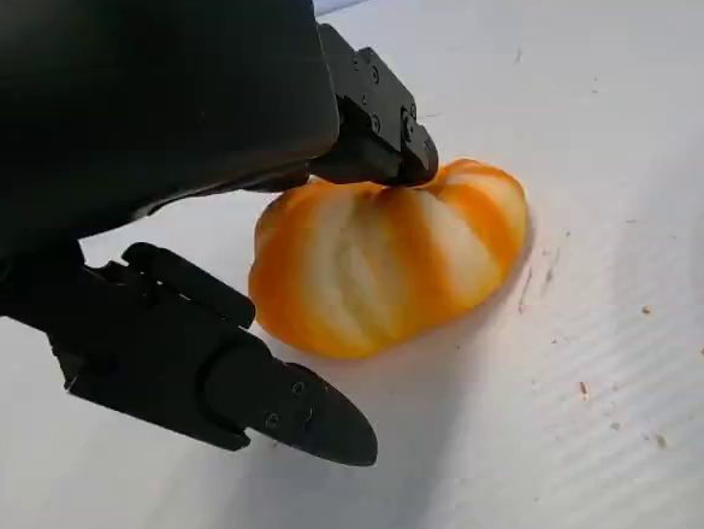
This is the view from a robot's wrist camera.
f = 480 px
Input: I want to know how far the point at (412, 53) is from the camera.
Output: 33.4 centimeters
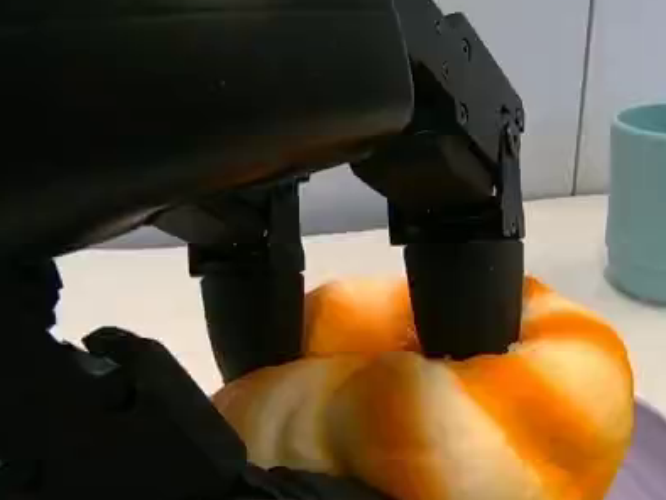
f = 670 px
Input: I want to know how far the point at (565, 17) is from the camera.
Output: 42.5 centimeters
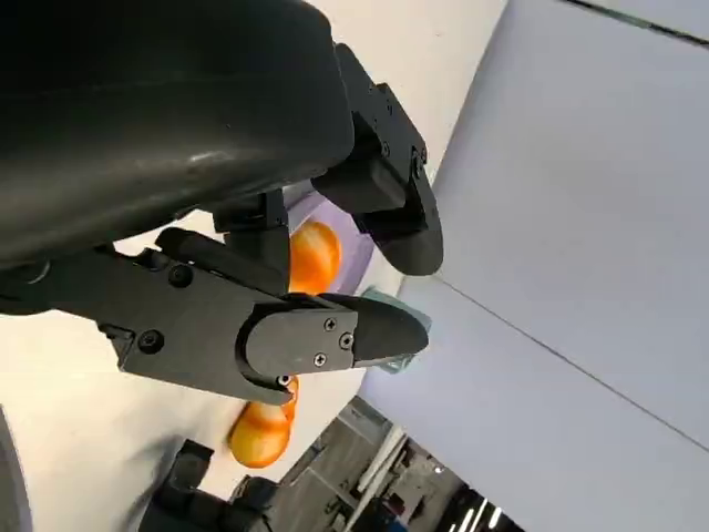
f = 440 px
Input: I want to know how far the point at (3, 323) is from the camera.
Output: 18.4 centimeters
